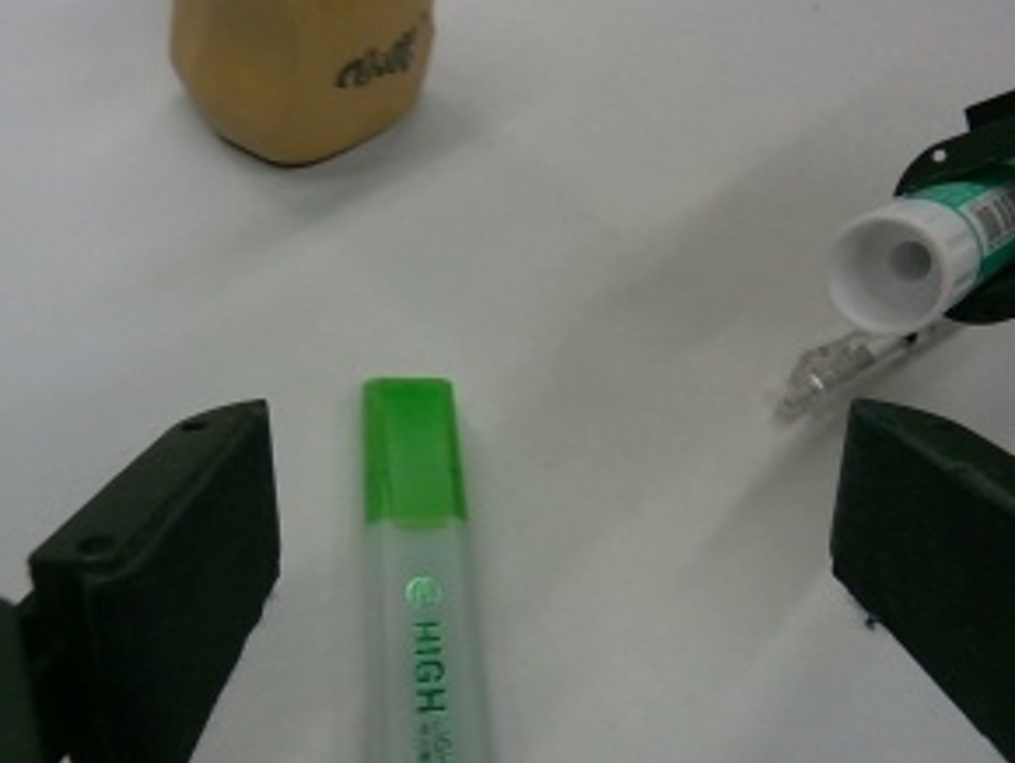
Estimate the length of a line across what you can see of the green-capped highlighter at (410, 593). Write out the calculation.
True span ≈ 2.3 cm
Edge pixels: (368, 594), (473, 592)
Apparent span = √((473 − 368)² + (594 − 592)²) = 105 px
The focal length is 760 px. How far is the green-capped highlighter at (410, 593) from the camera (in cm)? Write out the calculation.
Distance from the camera = focal length × true span ÷ apparent span = 760 × 2.3 ÷ 105 = 16.6 cm
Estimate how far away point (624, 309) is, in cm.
23.9
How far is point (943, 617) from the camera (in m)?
0.081
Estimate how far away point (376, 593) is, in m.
0.167
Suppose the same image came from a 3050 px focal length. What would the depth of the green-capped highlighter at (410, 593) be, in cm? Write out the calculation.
Distance from the camera = focal length × true span ÷ apparent span = 3050 × 2.3 ÷ 105 = 66.8 cm
